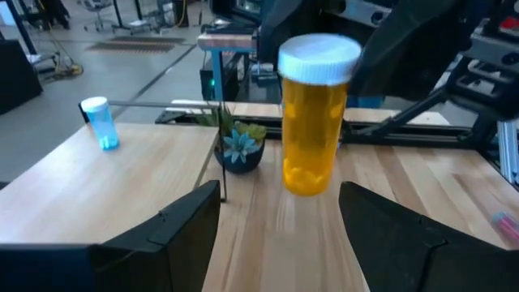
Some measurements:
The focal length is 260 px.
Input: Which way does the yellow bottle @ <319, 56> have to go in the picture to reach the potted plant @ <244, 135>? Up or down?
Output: down
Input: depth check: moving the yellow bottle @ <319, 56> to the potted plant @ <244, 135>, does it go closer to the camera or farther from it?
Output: farther
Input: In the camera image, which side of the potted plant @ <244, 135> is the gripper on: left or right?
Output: right
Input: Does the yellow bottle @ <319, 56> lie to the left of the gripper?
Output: no
